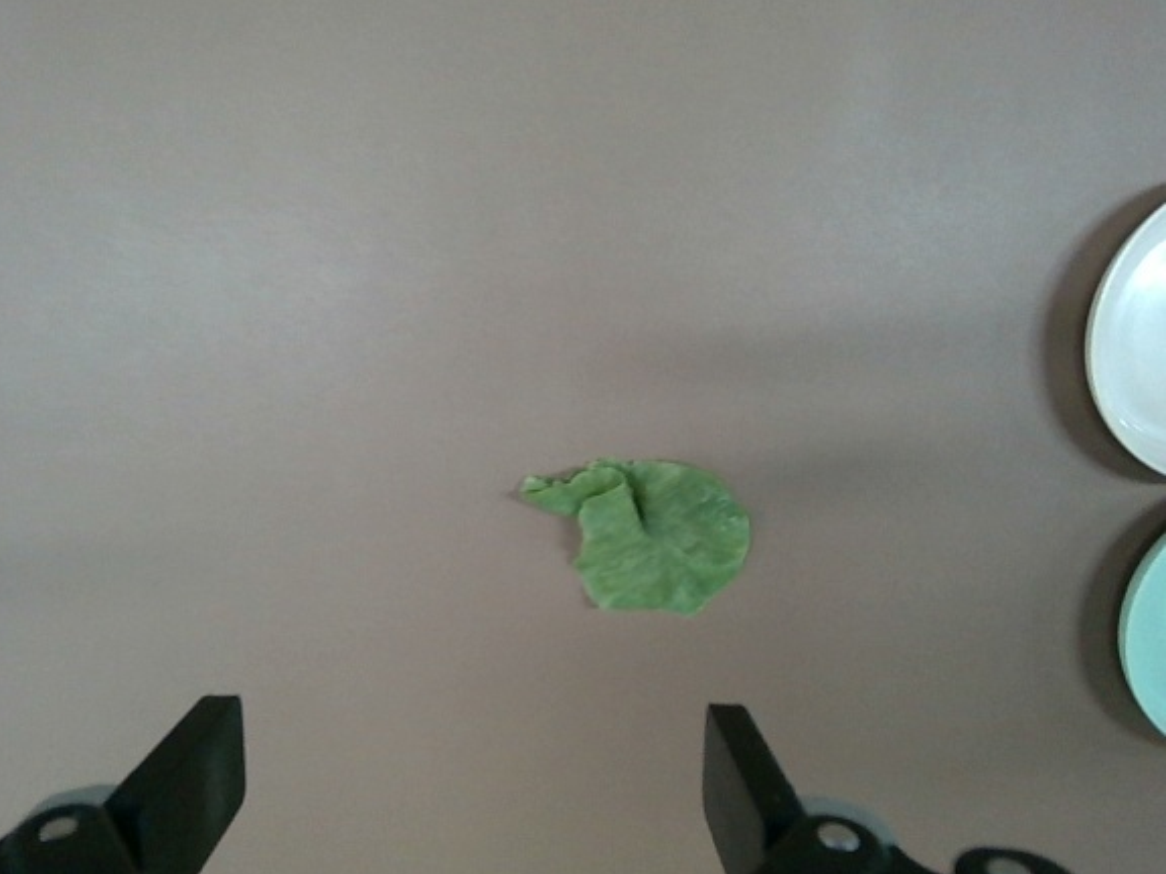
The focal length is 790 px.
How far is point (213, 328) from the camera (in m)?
0.493
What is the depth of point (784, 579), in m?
0.531
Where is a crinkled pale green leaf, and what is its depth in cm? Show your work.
Location: (664, 529)
Edges: (632, 607), (637, 462)
Size in pixels = sqrt((637 - 632)^2 + (607 - 462)^2) = 145 px
Real size ≈ 9.9 cm
Distance from the camera = focal length * real size / size in pixels = 790 * 9.9 / 145 = 53.9 cm
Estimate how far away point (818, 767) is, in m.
0.555
